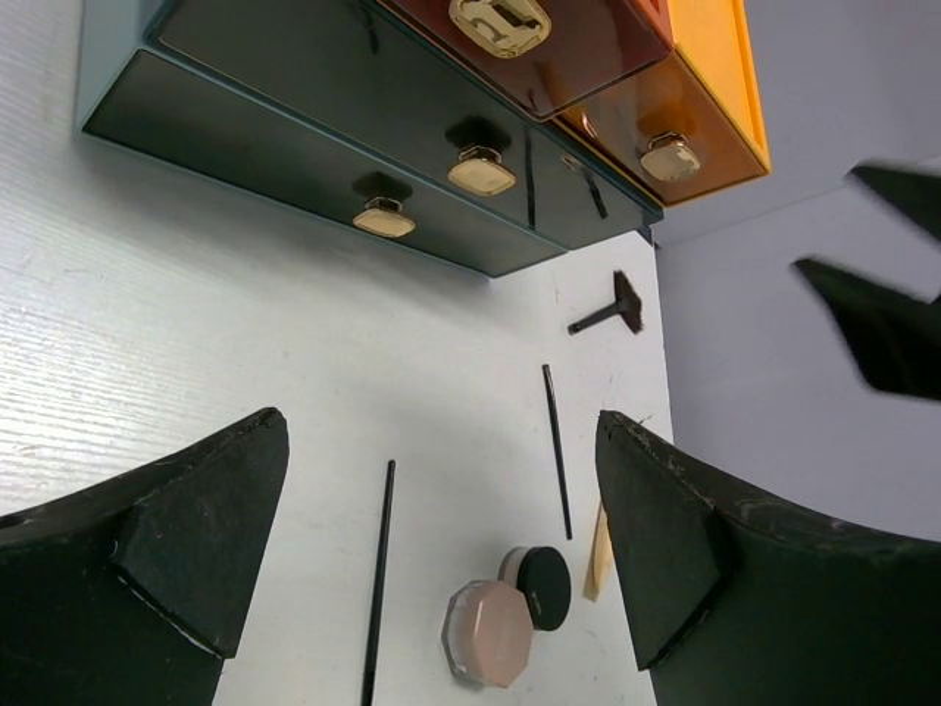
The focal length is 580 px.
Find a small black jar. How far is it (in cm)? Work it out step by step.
Pixel: (541, 586)
Edge pixels: (517, 547), (565, 615)
Span in pixels = sqrt((565 - 517)**2 + (615 - 547)**2) = 83 px
Actual span ~ 6.6 cm
Depth = focal length * actual span / span in pixels = 580 * 6.6 / 83 = 46.1 cm
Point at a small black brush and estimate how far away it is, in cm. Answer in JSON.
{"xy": [619, 306], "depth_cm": 70.7}
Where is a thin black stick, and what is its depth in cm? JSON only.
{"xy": [380, 581], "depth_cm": 35.5}
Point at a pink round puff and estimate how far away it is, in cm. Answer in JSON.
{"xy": [490, 652], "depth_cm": 37.7}
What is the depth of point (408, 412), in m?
0.407
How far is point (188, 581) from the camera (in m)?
0.097
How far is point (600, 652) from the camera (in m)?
0.523
